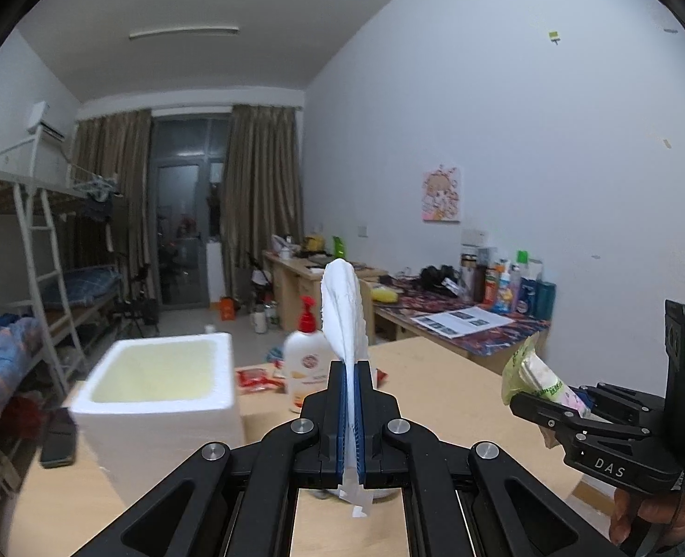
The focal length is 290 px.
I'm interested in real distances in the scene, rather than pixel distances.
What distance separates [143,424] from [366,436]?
219mm

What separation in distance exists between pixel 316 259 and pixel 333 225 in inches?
18.86

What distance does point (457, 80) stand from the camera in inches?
48.98

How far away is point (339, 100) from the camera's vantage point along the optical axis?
8.496ft

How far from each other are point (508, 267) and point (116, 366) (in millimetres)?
1297

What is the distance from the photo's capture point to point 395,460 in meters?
0.067

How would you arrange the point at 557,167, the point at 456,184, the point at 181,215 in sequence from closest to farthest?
1. the point at 557,167
2. the point at 456,184
3. the point at 181,215

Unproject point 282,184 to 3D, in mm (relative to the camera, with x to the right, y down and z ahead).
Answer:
(-795, -1267, 3640)

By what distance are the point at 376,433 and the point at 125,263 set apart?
391.6cm

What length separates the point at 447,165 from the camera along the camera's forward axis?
1439 millimetres

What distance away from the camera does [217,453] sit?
6.2cm

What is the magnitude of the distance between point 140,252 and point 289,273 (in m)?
2.124

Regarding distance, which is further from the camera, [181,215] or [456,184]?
[181,215]

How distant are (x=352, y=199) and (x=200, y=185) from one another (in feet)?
7.278

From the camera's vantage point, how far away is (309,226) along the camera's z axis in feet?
11.662

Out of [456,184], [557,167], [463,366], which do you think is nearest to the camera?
[463,366]

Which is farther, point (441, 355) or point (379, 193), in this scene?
point (379, 193)

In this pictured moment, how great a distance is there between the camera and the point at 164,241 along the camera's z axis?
10.604 feet

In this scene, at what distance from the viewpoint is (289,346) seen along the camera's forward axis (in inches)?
16.62

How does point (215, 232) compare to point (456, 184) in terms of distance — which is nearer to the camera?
point (456, 184)

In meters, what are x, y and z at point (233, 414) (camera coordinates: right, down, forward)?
(-0.094, 0.114, 0.212)

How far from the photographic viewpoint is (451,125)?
135.9cm

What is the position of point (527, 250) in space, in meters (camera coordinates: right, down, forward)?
(0.796, -0.132, 1.050)
